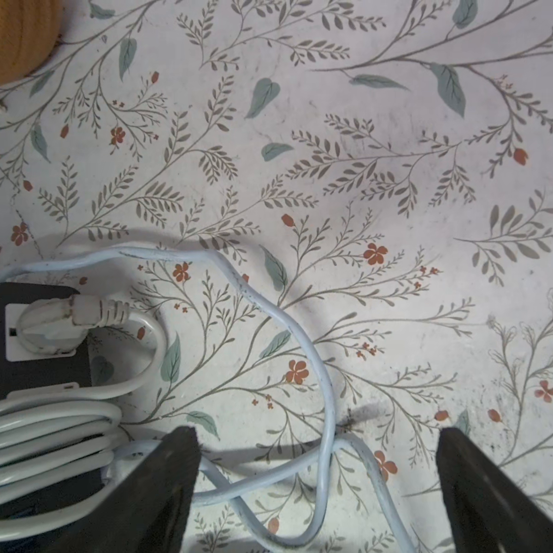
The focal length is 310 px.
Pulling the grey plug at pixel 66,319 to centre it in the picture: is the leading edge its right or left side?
right

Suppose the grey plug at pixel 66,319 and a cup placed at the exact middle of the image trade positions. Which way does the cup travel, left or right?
left

